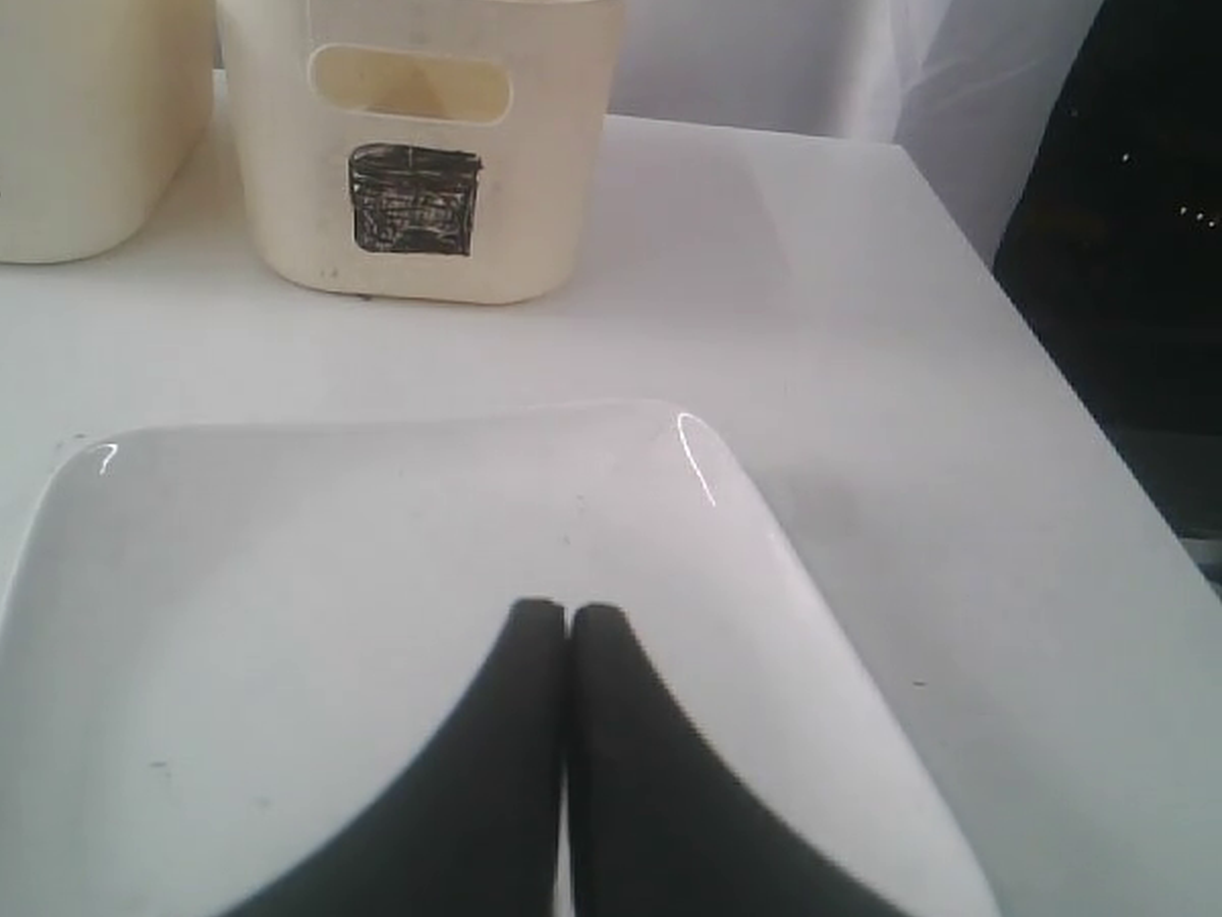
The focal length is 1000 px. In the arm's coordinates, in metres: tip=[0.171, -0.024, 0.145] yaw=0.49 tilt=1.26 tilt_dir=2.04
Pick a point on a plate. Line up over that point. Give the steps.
Plate: pixel (326, 608)
Where the gripper would land: below the picture
Offset right in the picture ≈ -0.067 m
Offset up in the picture ≈ 0.149 m
Picture right, in the arm's axes = (cos(yaw), sin(yaw)) = (cos(0.49), sin(0.49)) = (0.882, 0.471)
Picture up, in the arm's axes = (-sin(yaw), cos(yaw)) = (-0.471, 0.882)
Move = offset right × picture right + offset up × picture up = -0.067 × (0.882, 0.471) + 0.149 × (-0.471, 0.882) = (-0.129, 0.100) m
Goal = tip + move = (0.171, -0.024) + (-0.129, 0.100) = (0.042, 0.076) m
Length of the move = √((-0.129)² + 0.100²) = 0.163 m
Lined up already (within 0.02 m)? 0.163 ≥ 0.02, so no
